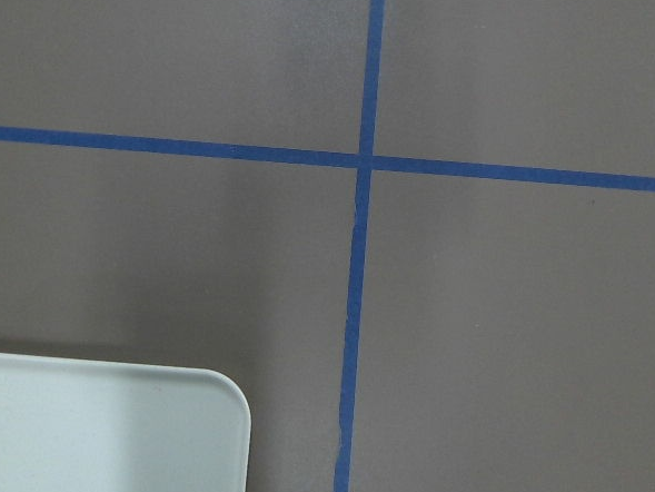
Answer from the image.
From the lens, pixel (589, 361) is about 0.362 meters away.
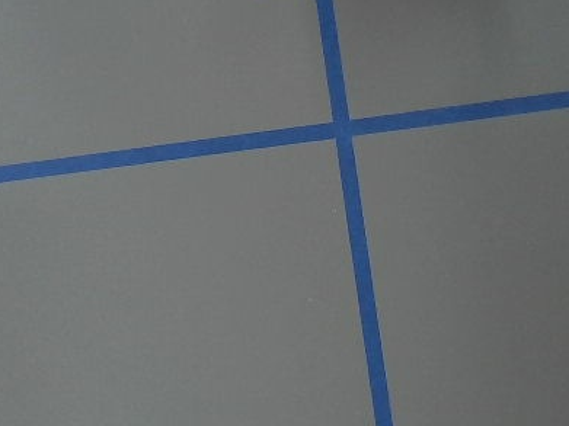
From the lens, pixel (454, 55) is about 0.417 meters away.
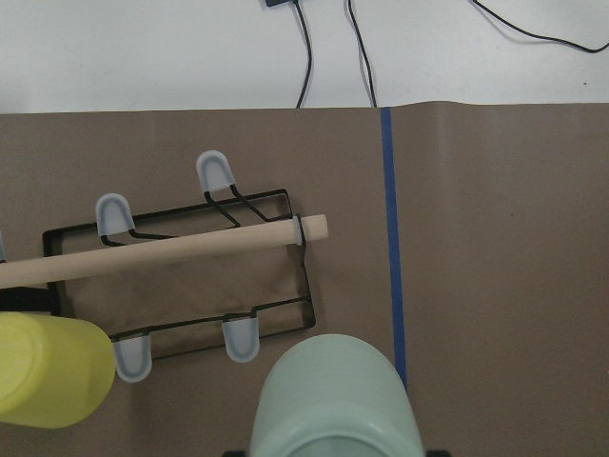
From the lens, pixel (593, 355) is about 0.416 meters away.
